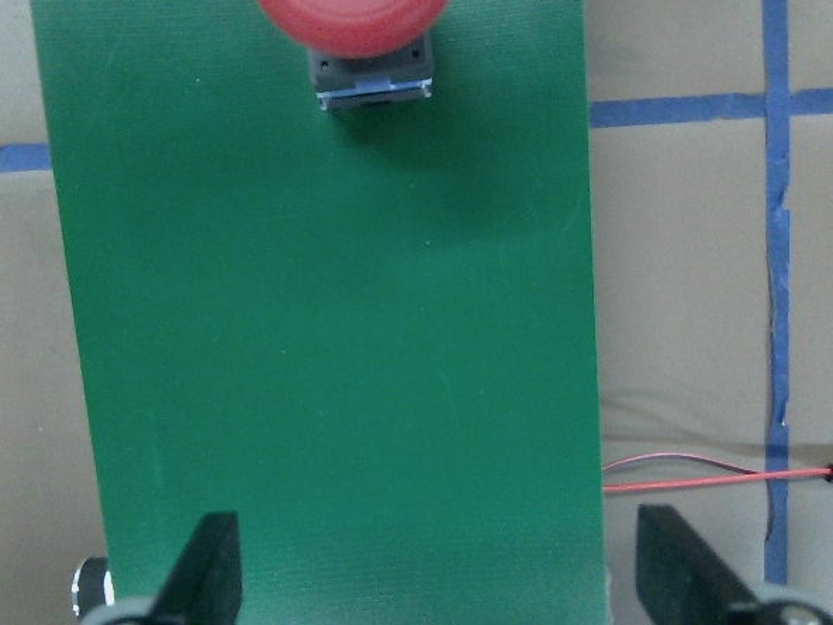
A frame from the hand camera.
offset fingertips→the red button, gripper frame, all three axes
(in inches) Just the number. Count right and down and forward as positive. [-0.7, -4.5, -1.2]
